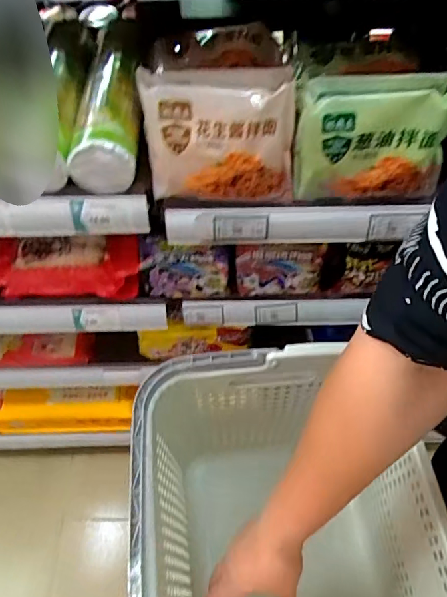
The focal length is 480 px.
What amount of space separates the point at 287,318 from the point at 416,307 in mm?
461

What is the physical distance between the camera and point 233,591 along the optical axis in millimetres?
442

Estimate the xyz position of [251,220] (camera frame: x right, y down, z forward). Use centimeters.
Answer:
(3.1, -8.7, 53.2)

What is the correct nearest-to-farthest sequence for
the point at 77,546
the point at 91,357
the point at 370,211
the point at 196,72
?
the point at 196,72 < the point at 370,211 < the point at 91,357 < the point at 77,546

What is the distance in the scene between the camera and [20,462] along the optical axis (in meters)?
1.105

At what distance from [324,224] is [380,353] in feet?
0.934

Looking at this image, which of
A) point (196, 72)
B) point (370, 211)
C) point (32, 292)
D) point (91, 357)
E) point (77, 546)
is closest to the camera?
point (196, 72)

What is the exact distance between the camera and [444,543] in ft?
1.462

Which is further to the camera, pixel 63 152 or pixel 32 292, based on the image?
pixel 32 292

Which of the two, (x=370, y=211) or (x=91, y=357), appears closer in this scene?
(x=370, y=211)

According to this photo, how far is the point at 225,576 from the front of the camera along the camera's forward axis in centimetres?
45.0

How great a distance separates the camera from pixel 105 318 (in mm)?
697

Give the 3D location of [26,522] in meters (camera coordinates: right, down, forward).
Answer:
(-0.438, 0.496, 1.063)

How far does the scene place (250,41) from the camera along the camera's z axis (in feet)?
1.827

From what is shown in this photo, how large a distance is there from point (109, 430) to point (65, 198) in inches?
26.03

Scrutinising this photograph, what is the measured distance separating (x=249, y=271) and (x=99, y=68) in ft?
0.990

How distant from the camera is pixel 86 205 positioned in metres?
0.506

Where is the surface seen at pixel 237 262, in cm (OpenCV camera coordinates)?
(1.9, -4.8, 63.6)

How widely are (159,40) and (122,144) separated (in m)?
0.176

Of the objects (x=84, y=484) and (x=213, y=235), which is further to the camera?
(x=84, y=484)

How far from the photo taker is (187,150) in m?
0.466

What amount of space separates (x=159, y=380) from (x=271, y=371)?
118mm

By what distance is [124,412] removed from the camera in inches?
38.80
